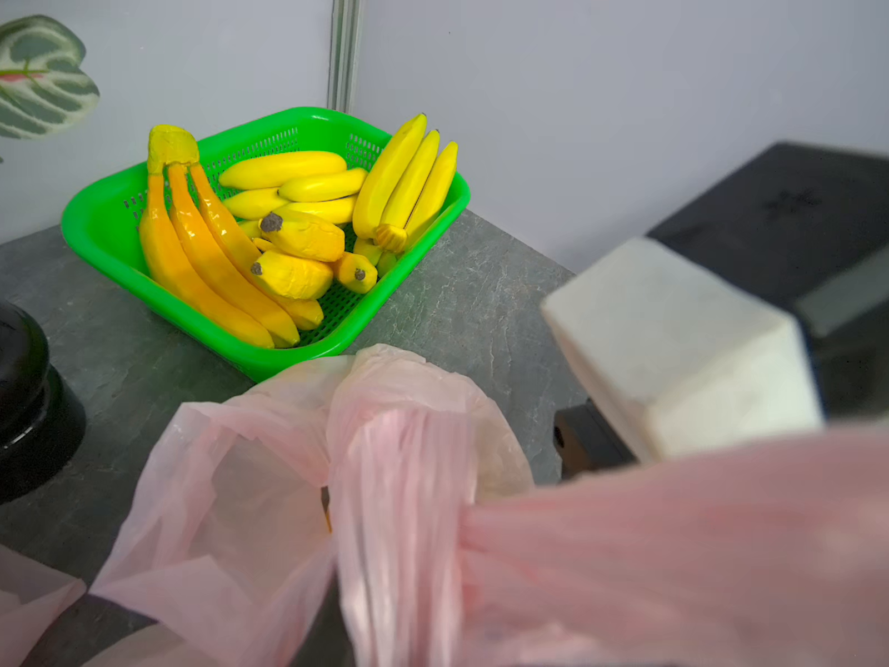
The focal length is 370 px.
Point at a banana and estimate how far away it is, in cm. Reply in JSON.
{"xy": [401, 149], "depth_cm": 44.6}
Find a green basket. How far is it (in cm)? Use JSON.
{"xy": [101, 218], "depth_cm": 32.5}
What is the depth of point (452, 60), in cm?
59.4
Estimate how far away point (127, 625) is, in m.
0.234
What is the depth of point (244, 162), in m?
0.420
